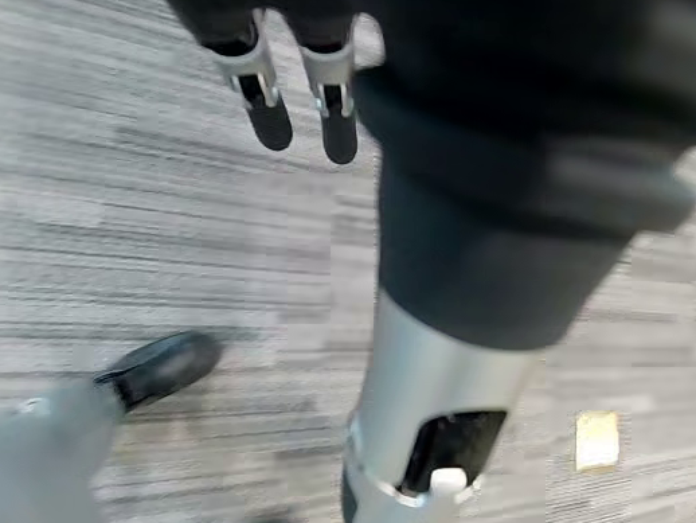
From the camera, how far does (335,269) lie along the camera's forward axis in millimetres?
640

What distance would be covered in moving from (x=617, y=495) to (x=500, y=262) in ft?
3.362

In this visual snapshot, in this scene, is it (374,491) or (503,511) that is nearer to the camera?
(374,491)

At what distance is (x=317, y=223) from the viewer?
2.093ft

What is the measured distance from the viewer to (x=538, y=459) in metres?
0.758

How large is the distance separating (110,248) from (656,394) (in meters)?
1.080

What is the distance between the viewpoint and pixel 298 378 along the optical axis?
0.613 m

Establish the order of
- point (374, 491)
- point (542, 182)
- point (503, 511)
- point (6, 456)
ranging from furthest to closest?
point (503, 511), point (6, 456), point (374, 491), point (542, 182)

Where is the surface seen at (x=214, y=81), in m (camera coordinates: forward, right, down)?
(0.614, -0.182, -0.247)

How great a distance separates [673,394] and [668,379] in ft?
0.126

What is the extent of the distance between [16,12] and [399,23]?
0.692m

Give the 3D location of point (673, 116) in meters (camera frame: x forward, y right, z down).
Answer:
(0.076, 0.061, -0.027)

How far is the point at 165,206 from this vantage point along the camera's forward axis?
58.1 centimetres

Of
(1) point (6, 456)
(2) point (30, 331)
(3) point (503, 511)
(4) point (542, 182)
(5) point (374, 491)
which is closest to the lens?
(4) point (542, 182)

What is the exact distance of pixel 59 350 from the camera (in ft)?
1.763

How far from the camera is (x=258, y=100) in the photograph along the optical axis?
0.168 metres

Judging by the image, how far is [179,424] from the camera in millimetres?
568

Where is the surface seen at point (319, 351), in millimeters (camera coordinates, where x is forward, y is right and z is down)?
(624, -42, 135)

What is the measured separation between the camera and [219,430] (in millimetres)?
580

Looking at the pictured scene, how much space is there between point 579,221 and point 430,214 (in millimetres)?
31

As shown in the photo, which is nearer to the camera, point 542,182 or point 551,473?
point 542,182

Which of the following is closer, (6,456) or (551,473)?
(6,456)

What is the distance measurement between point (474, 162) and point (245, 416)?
0.582 meters
